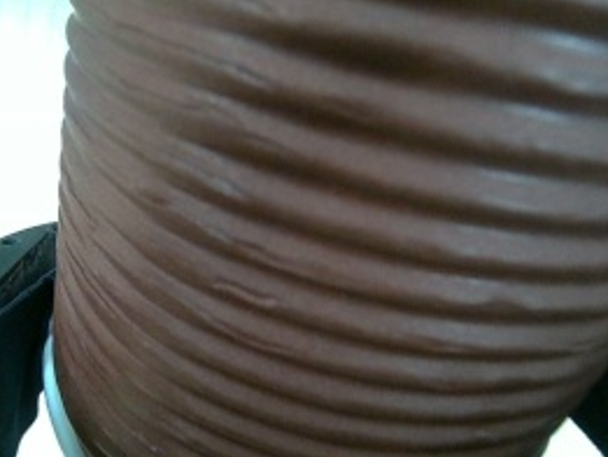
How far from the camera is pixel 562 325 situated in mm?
45

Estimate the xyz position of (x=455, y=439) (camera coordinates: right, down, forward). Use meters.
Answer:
(0.013, 0.019, 0.046)

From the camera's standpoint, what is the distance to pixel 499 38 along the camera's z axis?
1.40 inches

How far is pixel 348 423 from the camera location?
0.042 m

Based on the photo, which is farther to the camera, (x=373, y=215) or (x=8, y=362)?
(x=8, y=362)

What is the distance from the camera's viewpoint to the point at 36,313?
0.067 meters

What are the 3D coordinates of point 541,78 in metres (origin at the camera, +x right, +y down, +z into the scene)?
(0.016, -0.010, 0.037)

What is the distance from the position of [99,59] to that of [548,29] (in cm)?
3.6

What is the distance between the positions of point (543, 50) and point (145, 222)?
32 millimetres

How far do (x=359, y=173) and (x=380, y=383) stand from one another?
1.7 centimetres

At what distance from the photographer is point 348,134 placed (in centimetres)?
3.6

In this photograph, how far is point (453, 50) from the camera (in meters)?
0.035

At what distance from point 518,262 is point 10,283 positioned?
0.060 metres

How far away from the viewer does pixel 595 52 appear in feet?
0.123

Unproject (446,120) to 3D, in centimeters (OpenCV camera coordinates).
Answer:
(0.9, -0.7, 3.6)

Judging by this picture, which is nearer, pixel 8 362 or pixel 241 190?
pixel 241 190

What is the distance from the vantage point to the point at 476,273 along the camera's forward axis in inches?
1.55

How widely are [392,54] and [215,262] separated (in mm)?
20

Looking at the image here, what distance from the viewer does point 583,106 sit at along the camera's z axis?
0.125 feet
